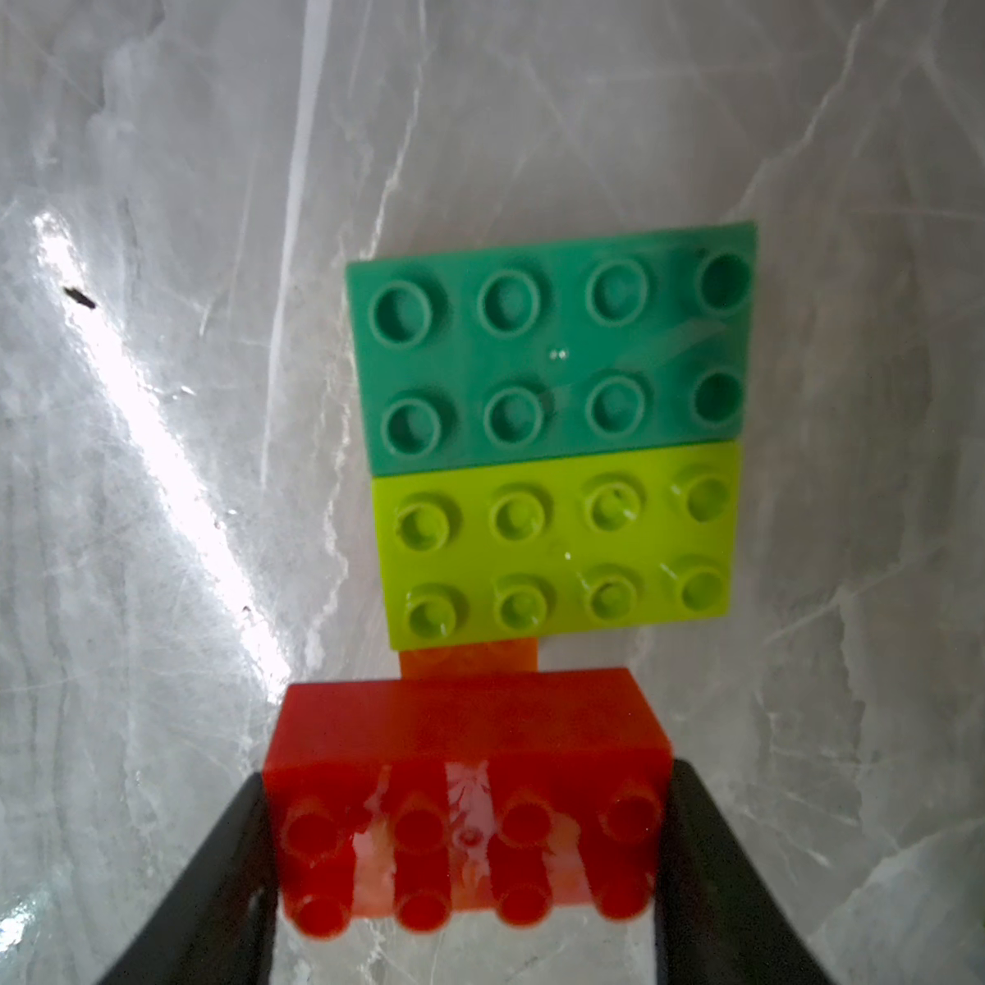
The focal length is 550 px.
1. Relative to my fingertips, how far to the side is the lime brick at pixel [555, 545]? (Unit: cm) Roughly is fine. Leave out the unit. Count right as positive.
2
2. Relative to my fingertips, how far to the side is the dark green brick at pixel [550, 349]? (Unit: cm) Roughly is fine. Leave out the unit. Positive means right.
2
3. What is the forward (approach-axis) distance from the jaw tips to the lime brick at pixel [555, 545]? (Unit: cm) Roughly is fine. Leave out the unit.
2
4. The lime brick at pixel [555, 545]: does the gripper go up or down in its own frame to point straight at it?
up
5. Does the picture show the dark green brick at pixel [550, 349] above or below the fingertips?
above
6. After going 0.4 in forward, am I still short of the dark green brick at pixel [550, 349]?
yes
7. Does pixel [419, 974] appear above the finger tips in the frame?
no
